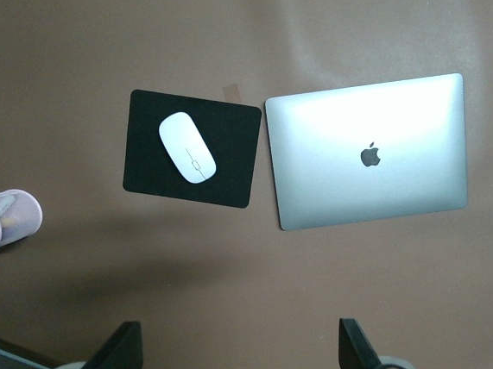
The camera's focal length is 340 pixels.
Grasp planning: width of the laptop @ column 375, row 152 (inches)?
8.3 inches.
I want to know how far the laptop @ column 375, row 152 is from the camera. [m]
0.523 metres.
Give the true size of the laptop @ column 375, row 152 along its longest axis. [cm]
30.3 centimetres.
